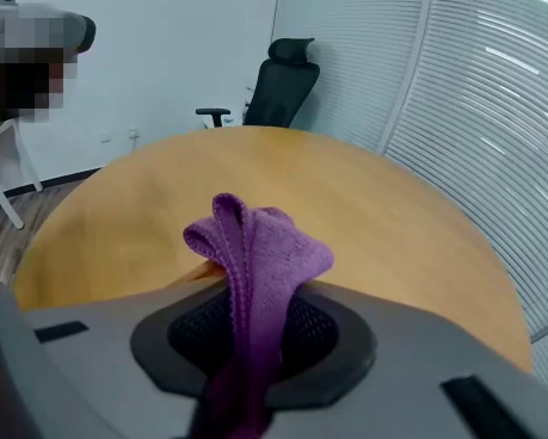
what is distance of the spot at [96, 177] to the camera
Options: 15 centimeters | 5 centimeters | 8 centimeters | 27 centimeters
27 centimeters
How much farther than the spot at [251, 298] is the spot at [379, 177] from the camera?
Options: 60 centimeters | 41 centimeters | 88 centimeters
41 centimeters
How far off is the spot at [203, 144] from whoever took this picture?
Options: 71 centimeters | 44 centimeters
44 centimeters
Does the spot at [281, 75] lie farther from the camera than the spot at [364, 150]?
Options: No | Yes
Yes
